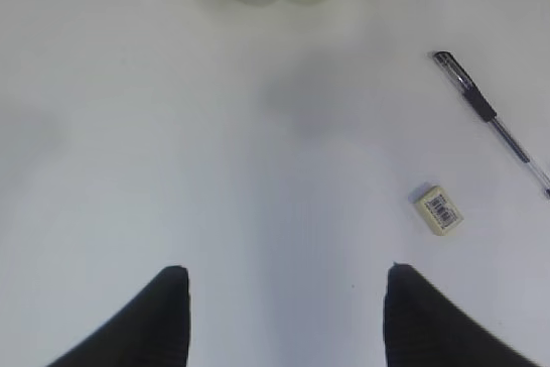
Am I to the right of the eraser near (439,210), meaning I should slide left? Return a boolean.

False

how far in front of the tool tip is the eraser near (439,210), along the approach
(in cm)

About 23.4 centimetres along the axis.

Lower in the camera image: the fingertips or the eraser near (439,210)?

The fingertips are lower in the camera image.

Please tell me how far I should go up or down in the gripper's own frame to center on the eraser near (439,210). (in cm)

The gripper should go 8.7 centimetres down.

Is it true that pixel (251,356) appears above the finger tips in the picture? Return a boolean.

False.

